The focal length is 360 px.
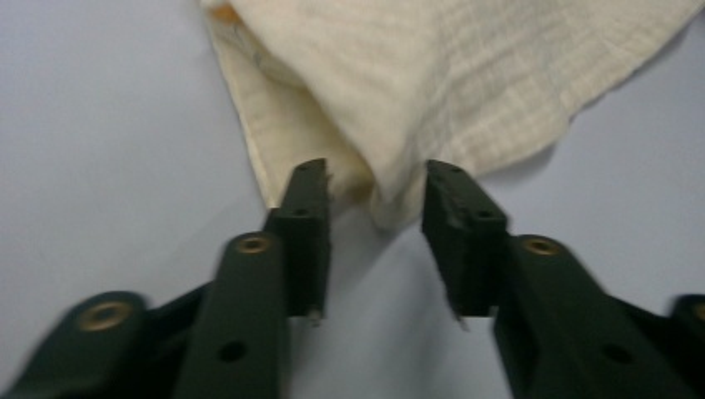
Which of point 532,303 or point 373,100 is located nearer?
point 532,303

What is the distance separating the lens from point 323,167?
0.098 metres

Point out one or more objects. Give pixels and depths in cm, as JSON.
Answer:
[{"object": "cloth", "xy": [433, 75], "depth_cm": 12.5}]

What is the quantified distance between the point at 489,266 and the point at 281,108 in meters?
0.080

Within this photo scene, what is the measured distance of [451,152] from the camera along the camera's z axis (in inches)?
4.85

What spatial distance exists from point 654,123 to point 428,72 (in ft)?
0.402

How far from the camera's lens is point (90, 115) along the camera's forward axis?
11.8 cm

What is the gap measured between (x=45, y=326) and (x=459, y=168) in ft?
0.370

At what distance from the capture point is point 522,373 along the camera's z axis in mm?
65

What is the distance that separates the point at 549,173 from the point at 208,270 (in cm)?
12.7

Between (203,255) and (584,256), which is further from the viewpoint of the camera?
(584,256)

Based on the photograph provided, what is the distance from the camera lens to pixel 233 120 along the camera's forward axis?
0.122 m

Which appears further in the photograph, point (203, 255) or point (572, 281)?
point (203, 255)

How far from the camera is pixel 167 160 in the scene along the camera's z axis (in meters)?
0.115

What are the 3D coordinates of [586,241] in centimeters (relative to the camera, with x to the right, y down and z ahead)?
(8.4, 1.5, 12.8)

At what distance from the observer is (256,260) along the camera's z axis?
6.9cm

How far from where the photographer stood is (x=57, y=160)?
0.109m

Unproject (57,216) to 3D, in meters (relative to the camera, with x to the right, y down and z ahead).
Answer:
(-0.083, 0.005, 0.101)
